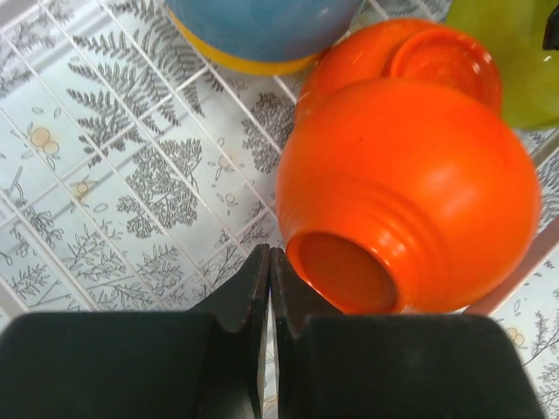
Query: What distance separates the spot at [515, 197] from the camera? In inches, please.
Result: 4.7
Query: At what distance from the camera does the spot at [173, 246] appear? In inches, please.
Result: 9.0
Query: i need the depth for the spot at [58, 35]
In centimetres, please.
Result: 22.8
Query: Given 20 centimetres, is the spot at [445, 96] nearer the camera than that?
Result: Yes
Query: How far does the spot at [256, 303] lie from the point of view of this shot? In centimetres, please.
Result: 8.5
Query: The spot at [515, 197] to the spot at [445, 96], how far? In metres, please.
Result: 0.044
